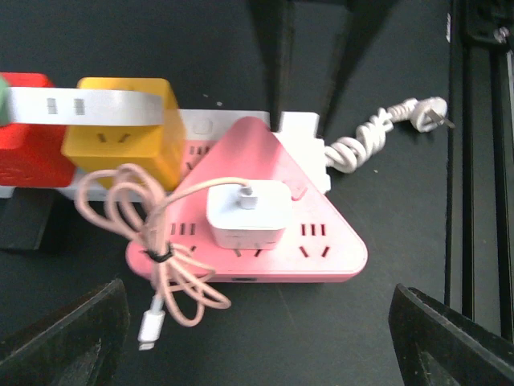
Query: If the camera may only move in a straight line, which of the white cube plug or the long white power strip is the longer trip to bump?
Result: the long white power strip
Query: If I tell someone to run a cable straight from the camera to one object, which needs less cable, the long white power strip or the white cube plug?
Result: the white cube plug
